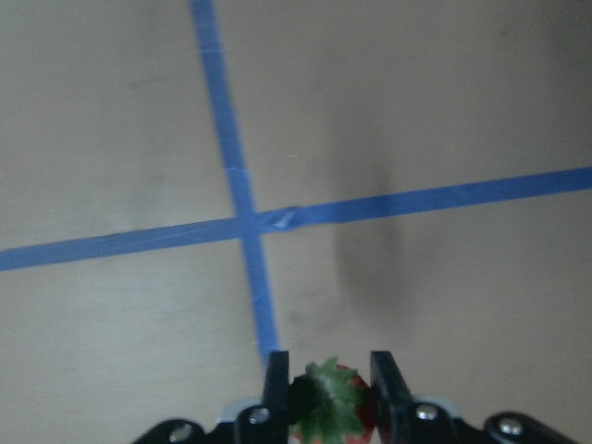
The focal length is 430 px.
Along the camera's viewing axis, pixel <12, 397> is 21.7 centimeters out.
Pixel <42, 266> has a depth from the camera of 20.3 centimeters.
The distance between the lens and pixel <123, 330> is 20.9 centimeters.
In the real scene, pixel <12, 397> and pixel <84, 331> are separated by 5.5 centimeters, point to point.
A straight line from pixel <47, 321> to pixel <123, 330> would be 3.7 centimeters long.
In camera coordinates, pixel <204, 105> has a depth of 18.8 centimeters.
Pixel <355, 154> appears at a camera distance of 19.0 centimeters.
